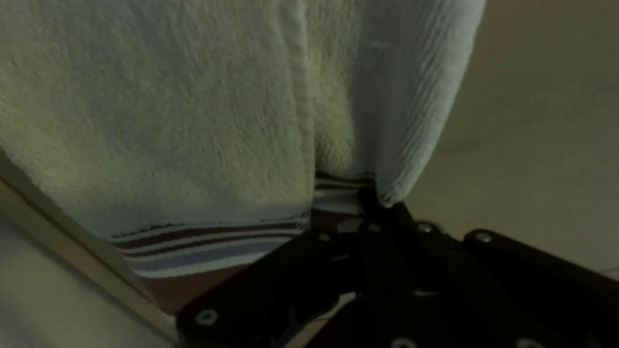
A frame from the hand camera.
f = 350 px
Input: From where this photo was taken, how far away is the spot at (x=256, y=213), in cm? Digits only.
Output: 14.4
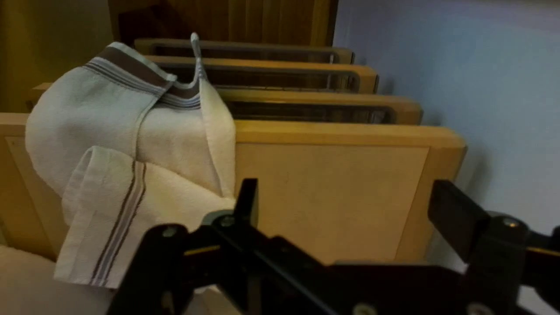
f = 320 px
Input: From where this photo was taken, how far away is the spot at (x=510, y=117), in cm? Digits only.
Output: 41.2
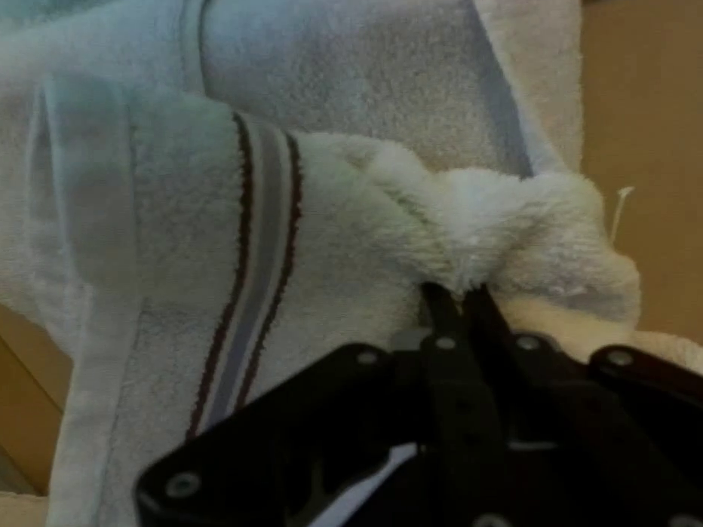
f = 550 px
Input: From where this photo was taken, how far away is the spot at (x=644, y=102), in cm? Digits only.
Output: 18.0
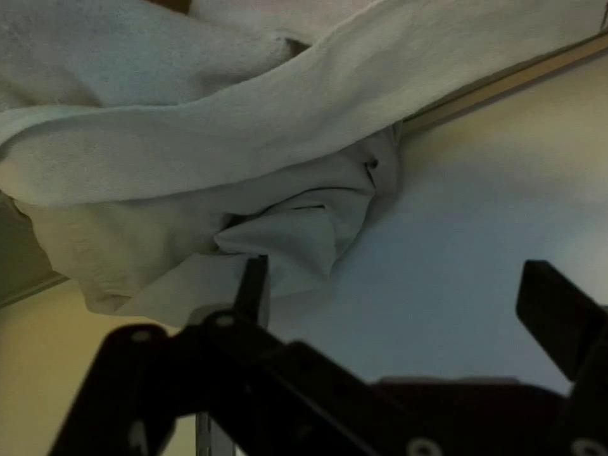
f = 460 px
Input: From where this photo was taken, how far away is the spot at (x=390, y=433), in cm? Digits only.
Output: 7.2
